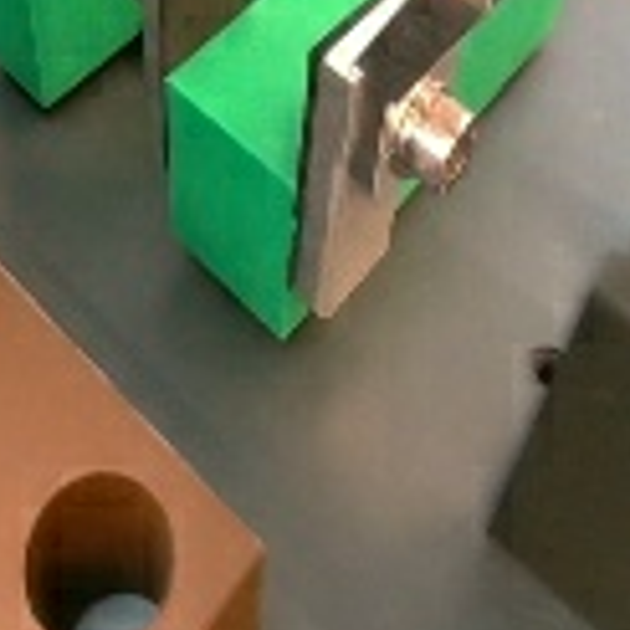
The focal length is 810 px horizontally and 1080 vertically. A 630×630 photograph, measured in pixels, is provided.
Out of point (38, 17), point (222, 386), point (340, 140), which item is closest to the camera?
point (340, 140)

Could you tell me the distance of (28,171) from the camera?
0.172 metres

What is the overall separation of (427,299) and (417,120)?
48mm

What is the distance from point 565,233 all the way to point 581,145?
0.87 inches

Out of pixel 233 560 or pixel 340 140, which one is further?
pixel 340 140

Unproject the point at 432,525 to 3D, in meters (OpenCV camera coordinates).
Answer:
(0.020, 0.027, 0.141)

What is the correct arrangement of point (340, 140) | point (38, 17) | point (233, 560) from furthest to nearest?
1. point (38, 17)
2. point (340, 140)
3. point (233, 560)

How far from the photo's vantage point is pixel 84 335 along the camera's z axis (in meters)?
0.152

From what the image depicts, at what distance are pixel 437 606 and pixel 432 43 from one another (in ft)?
0.219

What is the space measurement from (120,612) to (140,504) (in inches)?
1.03

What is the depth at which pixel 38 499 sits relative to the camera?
102mm

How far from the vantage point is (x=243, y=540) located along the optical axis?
102mm

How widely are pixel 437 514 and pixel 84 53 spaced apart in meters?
0.109

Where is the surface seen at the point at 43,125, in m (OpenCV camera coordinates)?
(-0.062, -0.033, 0.179)

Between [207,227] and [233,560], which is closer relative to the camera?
[233,560]

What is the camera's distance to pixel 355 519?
140 mm

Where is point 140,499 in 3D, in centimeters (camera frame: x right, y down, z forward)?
(-2.4, 1.9, 10.7)

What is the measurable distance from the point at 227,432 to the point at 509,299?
0.202ft

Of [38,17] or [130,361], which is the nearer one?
[130,361]

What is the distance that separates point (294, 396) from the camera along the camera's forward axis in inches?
5.93

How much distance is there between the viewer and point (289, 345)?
0.513 feet

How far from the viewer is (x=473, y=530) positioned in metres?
0.141

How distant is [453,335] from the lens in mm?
162
